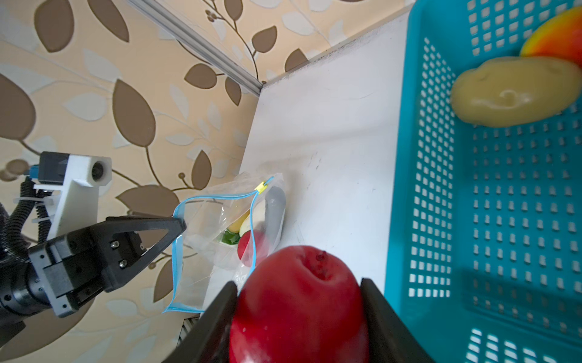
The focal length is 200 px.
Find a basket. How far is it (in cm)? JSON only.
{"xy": [483, 289], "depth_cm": 20.2}
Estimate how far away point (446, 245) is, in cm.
21.3
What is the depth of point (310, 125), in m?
0.461
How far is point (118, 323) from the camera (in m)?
0.495
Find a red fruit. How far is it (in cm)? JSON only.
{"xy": [300, 316], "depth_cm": 6.9}
